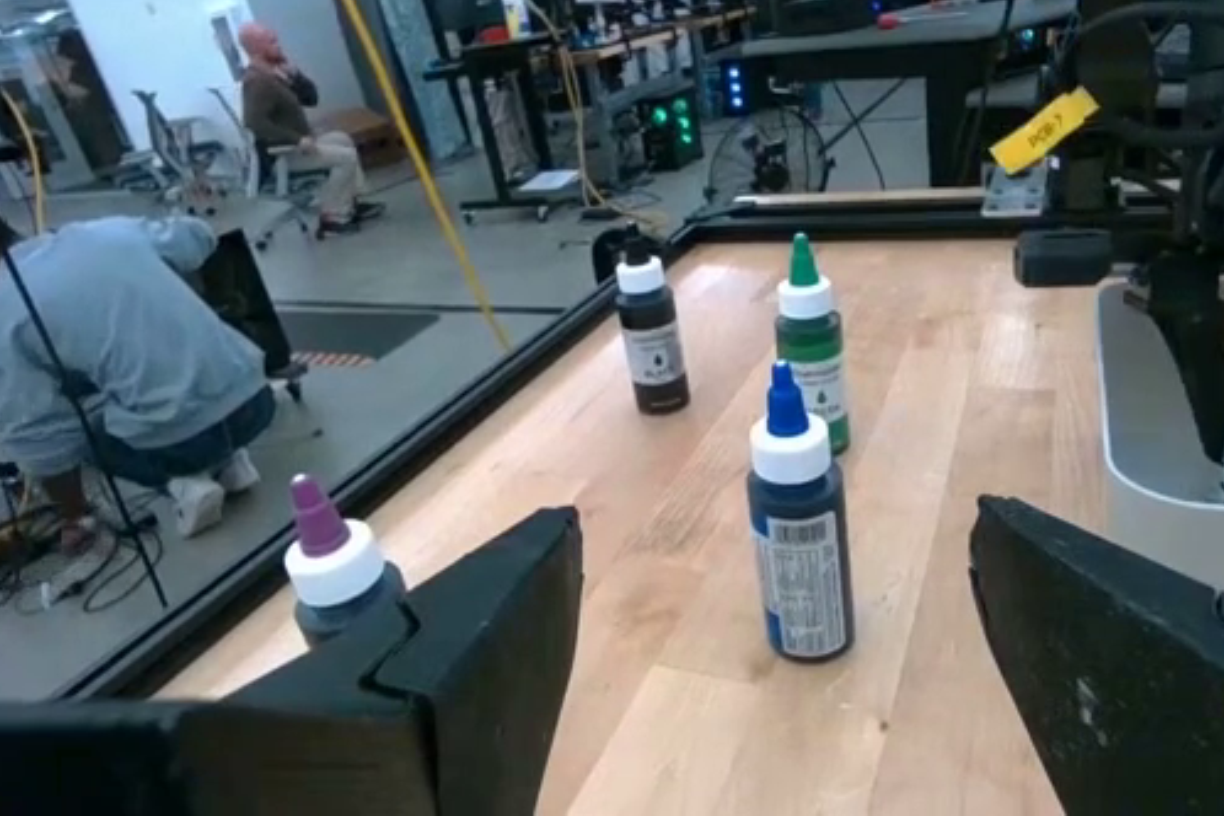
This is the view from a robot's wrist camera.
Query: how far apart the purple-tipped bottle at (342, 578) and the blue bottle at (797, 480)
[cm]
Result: ~15.1 cm
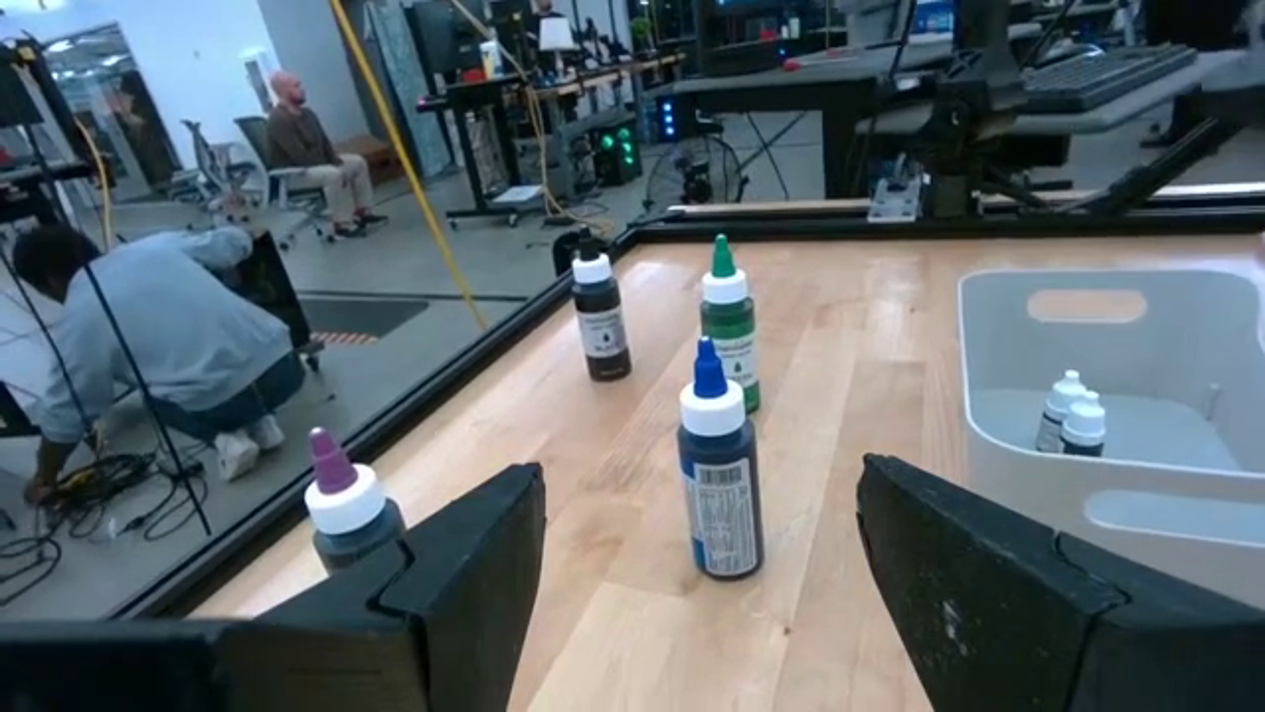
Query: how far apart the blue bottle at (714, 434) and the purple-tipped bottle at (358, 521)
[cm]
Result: ~14.8 cm
